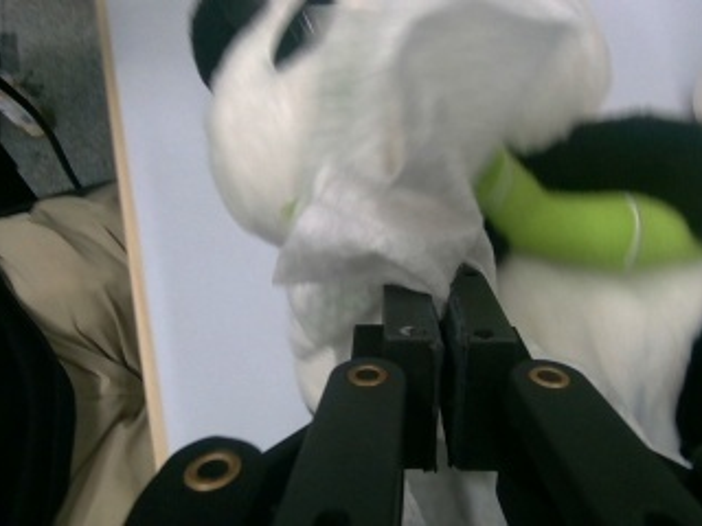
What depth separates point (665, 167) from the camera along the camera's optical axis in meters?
0.09

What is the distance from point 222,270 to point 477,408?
0.19 meters

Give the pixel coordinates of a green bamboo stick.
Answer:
[595, 231]

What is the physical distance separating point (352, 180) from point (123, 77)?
0.27 m

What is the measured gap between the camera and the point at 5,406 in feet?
0.95

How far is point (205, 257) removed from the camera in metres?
0.25

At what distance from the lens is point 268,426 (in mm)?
212

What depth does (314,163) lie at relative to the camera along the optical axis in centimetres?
11.3

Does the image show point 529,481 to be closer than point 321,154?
Yes

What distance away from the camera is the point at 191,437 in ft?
0.70

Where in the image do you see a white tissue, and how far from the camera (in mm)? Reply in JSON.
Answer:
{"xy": [389, 220], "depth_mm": 95}

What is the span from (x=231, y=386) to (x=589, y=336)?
0.17m

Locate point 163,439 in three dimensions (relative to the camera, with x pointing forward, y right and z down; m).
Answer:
(0.217, -0.083, 0.079)

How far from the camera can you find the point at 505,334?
0.250 feet

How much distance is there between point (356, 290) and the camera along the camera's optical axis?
0.352ft

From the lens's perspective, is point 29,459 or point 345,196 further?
point 29,459

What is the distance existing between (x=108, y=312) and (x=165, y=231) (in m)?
0.13

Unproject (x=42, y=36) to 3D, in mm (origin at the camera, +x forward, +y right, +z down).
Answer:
(1292, -803, -595)

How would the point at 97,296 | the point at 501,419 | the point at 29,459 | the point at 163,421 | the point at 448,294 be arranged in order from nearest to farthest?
the point at 501,419
the point at 448,294
the point at 163,421
the point at 29,459
the point at 97,296
